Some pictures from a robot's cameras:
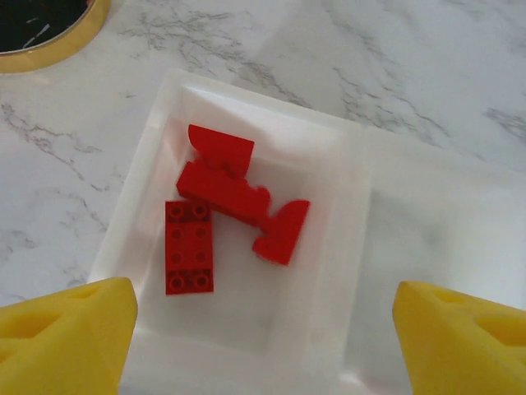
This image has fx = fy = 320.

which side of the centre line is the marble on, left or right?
right
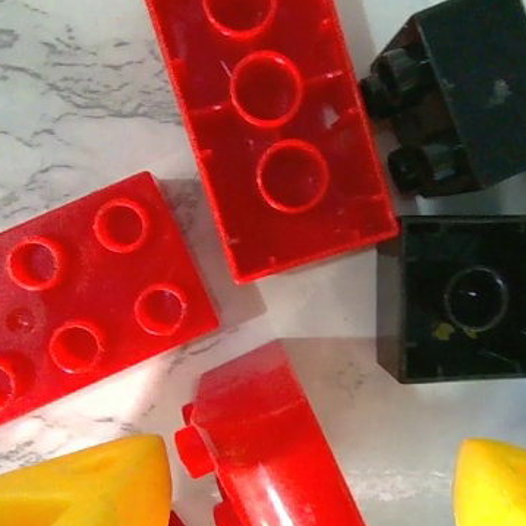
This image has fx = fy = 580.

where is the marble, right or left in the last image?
left
